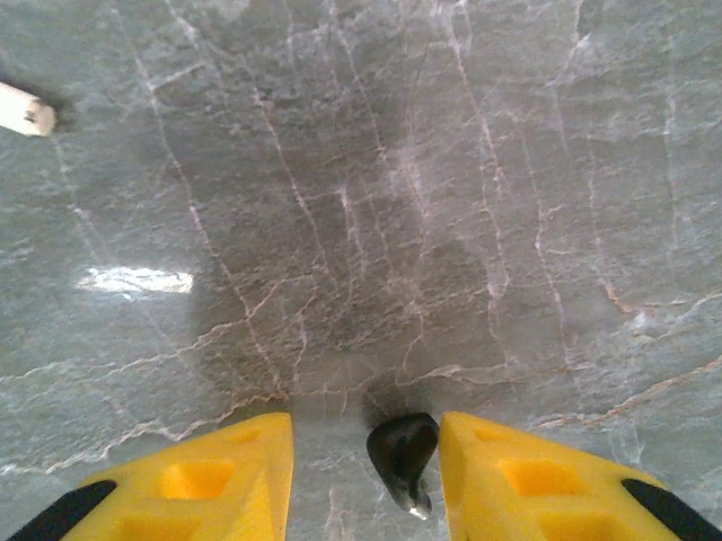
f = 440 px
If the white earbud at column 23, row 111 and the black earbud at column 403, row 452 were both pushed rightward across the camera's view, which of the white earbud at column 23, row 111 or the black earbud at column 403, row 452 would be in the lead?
the black earbud
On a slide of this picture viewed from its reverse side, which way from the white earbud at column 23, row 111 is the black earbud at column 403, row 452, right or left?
left
